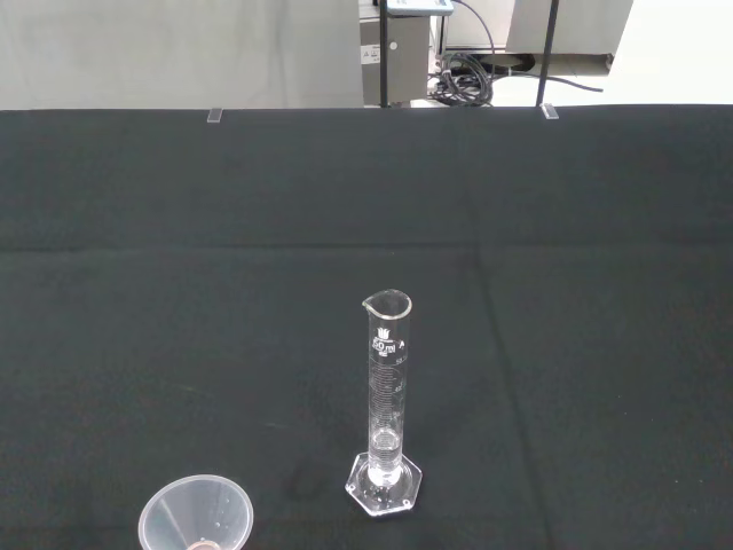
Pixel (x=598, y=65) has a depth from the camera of 261 cm.
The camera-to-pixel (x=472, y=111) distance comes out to 106 cm.
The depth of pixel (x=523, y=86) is 250 cm.
